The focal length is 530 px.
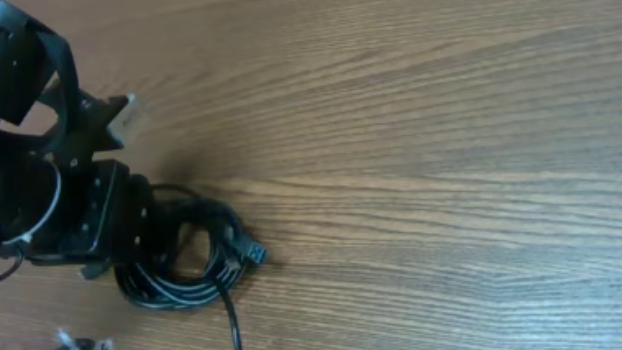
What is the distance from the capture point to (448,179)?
38.7 centimetres

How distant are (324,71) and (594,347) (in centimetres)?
31.6

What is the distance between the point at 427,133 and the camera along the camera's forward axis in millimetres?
411

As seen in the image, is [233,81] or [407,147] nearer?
[407,147]

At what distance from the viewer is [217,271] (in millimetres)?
442

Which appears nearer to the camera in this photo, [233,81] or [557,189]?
[557,189]

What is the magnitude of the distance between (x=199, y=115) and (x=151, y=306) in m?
0.188

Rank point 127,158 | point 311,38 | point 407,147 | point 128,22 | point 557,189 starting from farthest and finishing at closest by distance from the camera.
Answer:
point 128,22
point 127,158
point 311,38
point 407,147
point 557,189

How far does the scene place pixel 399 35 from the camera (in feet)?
1.520

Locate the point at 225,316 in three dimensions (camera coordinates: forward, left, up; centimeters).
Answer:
(43.5, 6.6, -11.2)

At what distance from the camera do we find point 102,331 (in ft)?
1.606

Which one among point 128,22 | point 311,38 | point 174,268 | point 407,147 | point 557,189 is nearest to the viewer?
point 557,189

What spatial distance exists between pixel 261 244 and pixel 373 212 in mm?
97

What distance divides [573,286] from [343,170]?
0.196 meters

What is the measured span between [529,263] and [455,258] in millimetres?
50

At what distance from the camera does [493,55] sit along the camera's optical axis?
41.0cm

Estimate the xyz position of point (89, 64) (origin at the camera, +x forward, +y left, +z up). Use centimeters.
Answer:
(66.9, 25.9, 13.1)

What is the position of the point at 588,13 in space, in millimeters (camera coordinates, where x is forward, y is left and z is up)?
(384, -214, 124)

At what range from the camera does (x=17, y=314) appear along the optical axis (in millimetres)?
550

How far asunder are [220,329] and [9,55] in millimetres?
240

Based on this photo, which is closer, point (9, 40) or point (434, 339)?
point (9, 40)

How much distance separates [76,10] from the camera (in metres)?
0.735

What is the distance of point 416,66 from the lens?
0.442m
